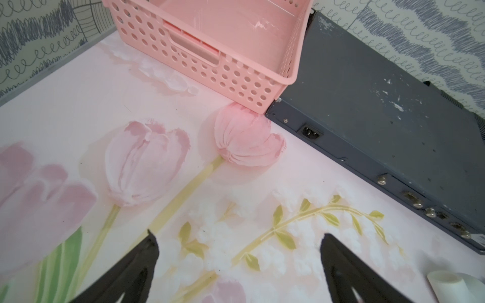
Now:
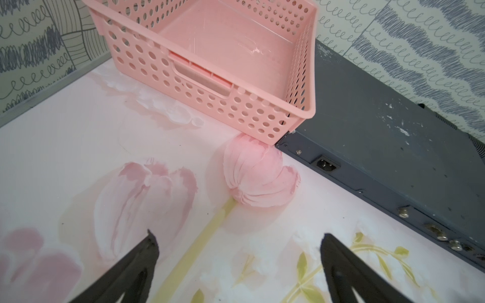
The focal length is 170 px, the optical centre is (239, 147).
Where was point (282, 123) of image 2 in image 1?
[267, 90]
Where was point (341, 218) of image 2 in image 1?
[321, 181]
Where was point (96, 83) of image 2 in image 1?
[104, 53]
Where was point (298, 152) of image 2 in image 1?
[285, 121]
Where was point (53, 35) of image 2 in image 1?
[66, 8]
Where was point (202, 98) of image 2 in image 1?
[196, 67]
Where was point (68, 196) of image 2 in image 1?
[84, 144]
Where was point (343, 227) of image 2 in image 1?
[322, 190]
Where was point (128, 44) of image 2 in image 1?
[129, 15]
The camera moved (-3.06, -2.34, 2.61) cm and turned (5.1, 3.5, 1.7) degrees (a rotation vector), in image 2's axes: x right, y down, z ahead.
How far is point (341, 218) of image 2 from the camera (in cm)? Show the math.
Match in image 1: (321, 181)
Lens distortion: small, but non-square pixels can throw off triangulation
Depth by eye ≈ 23.7 cm
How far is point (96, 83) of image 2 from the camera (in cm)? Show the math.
Match in image 1: (104, 53)
Lens distortion: small, but non-square pixels can throw off triangulation
Depth by eye ≈ 21.4 cm
